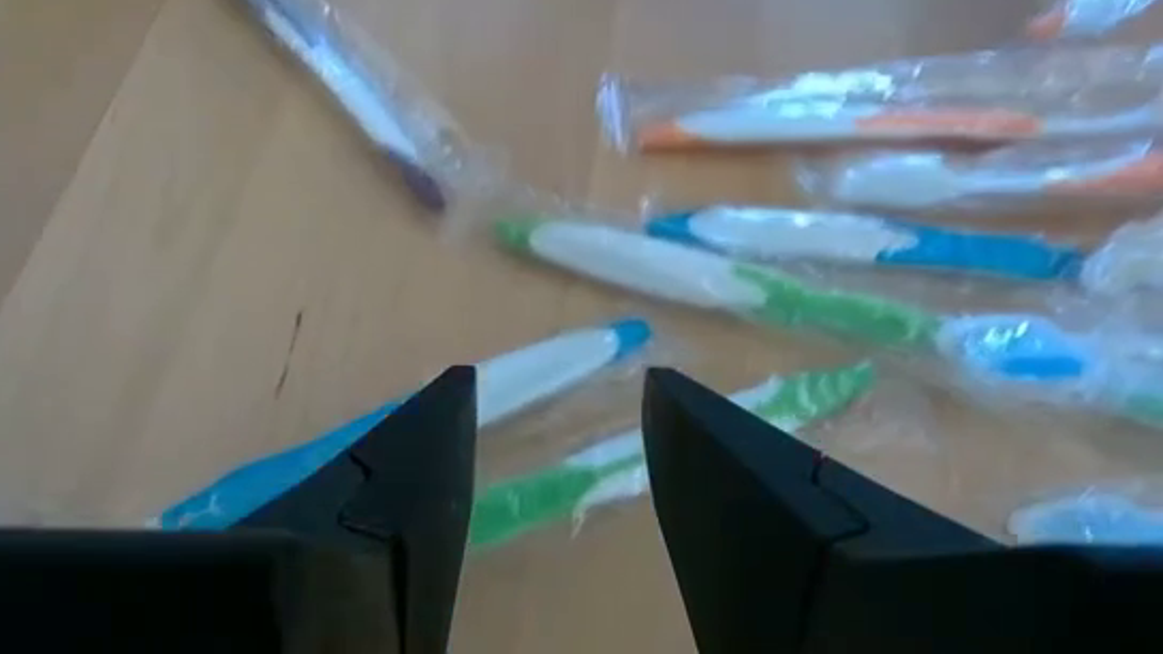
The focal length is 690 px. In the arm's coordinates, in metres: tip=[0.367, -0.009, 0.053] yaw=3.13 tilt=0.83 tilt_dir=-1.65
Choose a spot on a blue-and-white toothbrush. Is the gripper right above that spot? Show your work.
Blue-and-white toothbrush: pixel (531, 375)
Going straight down, the gripper lands at: (524, 465)
Offset right in the picture ~ 0.002 m
Offset up in the picture ~ 0.021 m
Picture right, in the arm's axes = (cos(yaw), sin(yaw)) = (cos(3.13), sin(3.13)) = (-1.000, 0.012)
Picture up, in the arm's axes = (-sin(yaw), cos(yaw)) = (-0.012, -1.000)
Move = offset right * picture right + offset up * picture up = 0.002 * (-1.000, 0.012) + 0.021 * (-0.012, -1.000) = (-0.002, -0.021) m
Target = tip + move = (0.367, -0.009) + (-0.002, -0.021) = (0.365, -0.030) m
Distance to move = sqrt((-0.002)**2 + (-0.021)**2) = 0.021 m
Lined up (within 0.02 m)? 0.021 >= 0.02, so no
